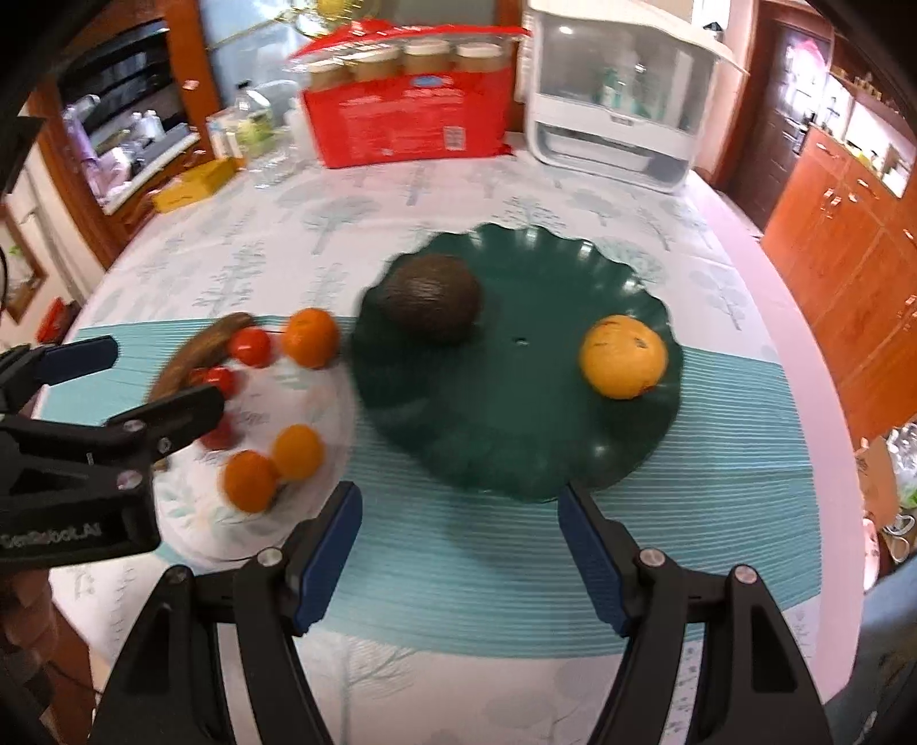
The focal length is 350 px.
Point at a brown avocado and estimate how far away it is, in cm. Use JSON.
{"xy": [433, 298], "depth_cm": 21.2}
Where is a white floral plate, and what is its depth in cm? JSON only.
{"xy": [230, 533], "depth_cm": 18.6}
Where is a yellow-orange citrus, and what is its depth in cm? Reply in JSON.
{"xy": [623, 357], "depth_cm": 18.9}
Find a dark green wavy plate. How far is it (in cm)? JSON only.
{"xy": [516, 442], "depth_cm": 20.8}
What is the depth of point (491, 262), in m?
0.286
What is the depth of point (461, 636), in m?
0.160
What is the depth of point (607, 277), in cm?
26.7
